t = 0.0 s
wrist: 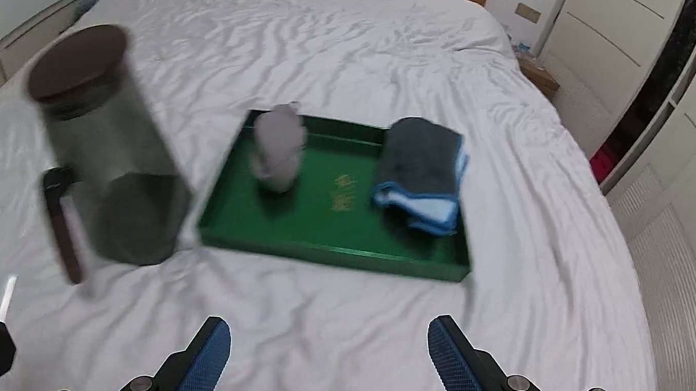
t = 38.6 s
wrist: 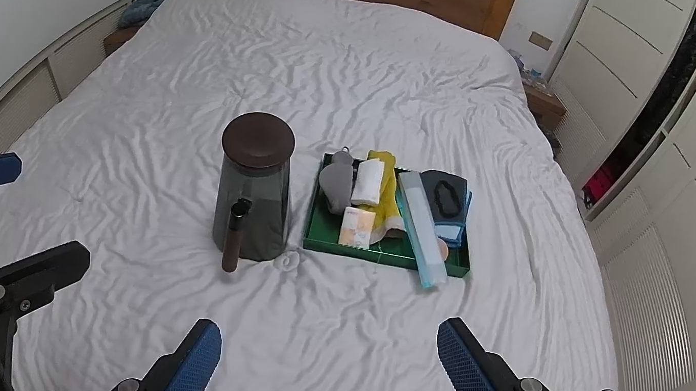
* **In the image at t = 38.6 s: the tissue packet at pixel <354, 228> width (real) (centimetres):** 5
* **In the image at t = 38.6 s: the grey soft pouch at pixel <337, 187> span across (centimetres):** 7
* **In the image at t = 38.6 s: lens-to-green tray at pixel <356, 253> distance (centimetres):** 55
